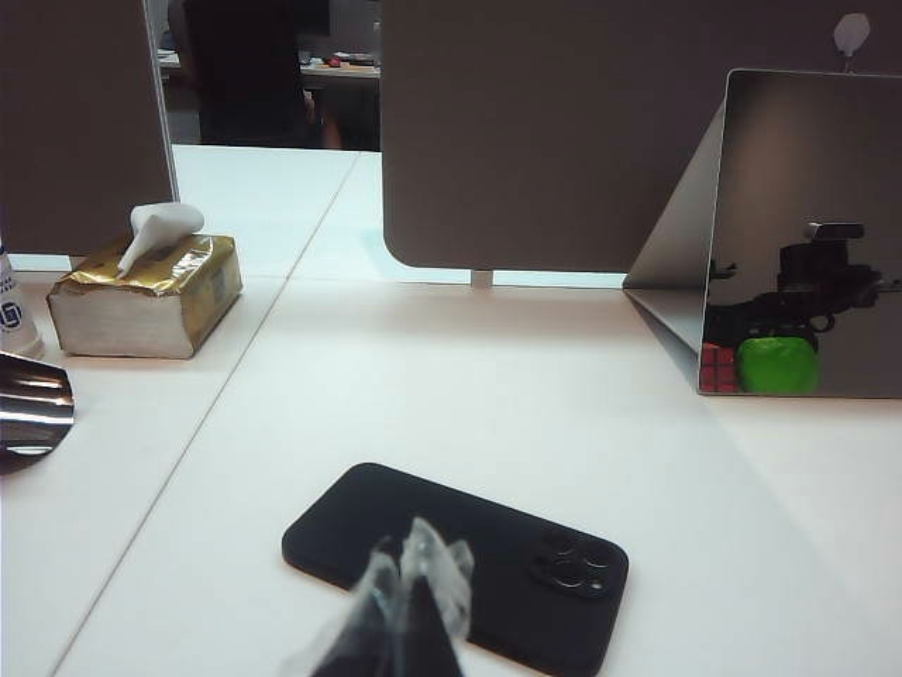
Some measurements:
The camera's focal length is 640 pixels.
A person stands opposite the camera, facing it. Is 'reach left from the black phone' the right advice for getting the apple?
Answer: yes
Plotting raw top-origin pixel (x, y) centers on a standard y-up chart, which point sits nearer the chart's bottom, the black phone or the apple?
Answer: the apple
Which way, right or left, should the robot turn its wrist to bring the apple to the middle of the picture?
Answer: right
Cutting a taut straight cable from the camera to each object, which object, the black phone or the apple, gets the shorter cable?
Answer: the black phone
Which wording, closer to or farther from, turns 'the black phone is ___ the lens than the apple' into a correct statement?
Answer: closer to
